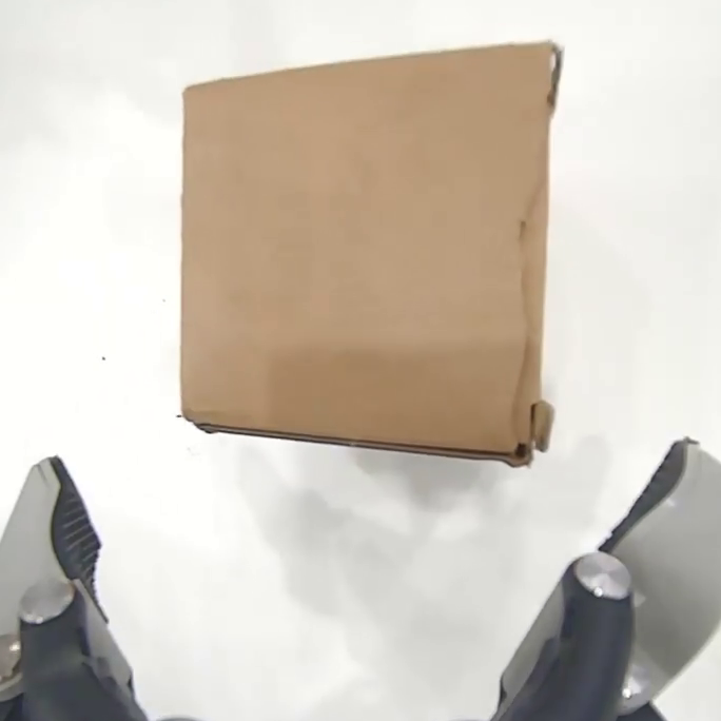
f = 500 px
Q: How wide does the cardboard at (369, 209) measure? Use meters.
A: 0.080
